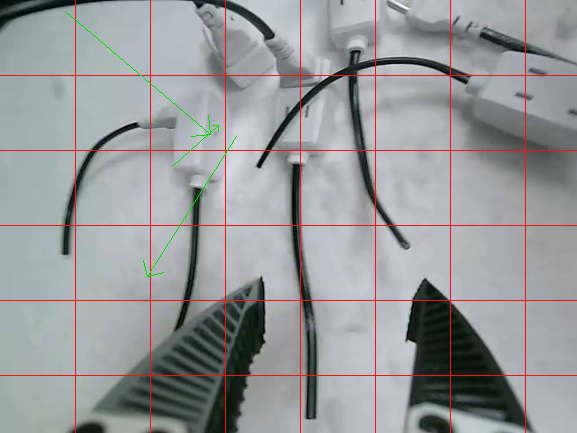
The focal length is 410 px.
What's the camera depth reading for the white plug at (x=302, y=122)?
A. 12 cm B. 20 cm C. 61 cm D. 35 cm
B

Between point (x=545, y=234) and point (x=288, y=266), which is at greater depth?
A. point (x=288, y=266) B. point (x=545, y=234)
A

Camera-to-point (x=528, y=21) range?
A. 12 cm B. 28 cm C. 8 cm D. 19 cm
D

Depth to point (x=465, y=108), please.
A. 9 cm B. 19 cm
B

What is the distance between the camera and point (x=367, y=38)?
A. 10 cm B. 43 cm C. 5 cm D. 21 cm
D

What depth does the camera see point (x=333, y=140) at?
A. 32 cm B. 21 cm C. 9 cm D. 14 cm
B

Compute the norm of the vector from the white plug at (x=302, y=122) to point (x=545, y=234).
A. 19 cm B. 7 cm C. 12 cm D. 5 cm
C

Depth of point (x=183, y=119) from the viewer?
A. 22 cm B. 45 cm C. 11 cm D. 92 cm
A

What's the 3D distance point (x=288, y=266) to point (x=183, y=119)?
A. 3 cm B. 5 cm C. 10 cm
C

